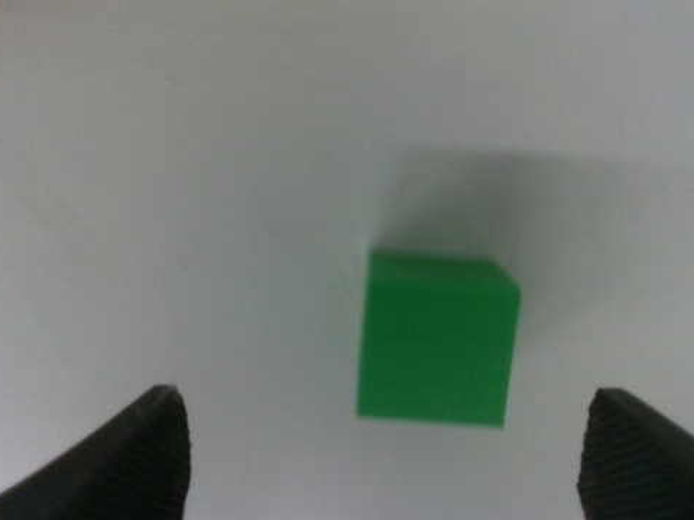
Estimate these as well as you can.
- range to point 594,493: 4in.
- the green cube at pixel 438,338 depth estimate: 8in.
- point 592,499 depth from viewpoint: 5in.
